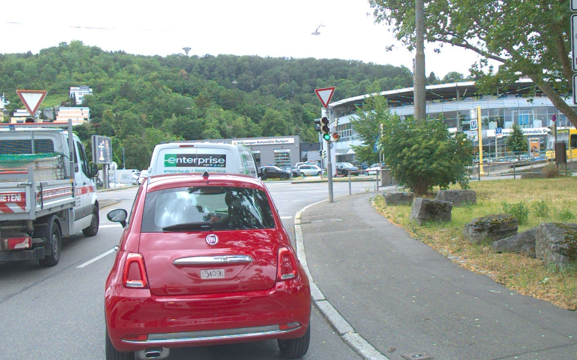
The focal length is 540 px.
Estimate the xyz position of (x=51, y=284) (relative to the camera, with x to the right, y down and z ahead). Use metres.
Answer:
(-3.24, 1.37, 7.41)

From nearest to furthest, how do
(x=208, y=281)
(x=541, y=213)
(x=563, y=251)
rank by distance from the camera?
(x=208, y=281) → (x=563, y=251) → (x=541, y=213)

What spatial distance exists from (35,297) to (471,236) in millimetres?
6666

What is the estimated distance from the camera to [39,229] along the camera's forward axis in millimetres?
8263

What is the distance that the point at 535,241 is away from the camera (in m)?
7.93

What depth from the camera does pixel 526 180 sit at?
79.7 ft

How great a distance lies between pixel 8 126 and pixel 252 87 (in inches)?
1066

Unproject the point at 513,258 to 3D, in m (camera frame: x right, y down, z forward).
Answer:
(3.17, 1.06, 7.64)

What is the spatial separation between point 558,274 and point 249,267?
4.33m

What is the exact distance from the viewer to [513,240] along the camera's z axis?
8.04 metres

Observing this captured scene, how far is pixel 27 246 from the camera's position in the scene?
24.9 feet

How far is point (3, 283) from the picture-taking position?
7.58m

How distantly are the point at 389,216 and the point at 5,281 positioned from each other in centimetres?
871

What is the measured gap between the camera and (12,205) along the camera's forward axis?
7.38 m

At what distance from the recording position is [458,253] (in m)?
8.48

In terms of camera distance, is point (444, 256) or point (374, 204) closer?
point (444, 256)

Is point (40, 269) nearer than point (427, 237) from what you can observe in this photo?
Yes

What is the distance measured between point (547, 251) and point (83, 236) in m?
9.70

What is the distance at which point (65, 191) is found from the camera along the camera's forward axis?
9.41 m

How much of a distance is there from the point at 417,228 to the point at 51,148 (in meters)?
7.13

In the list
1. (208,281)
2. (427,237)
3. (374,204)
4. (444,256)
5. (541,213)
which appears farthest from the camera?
(374,204)

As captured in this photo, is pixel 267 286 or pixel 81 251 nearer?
pixel 267 286

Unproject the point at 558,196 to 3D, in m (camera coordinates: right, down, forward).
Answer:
(8.19, 0.46, 16.42)
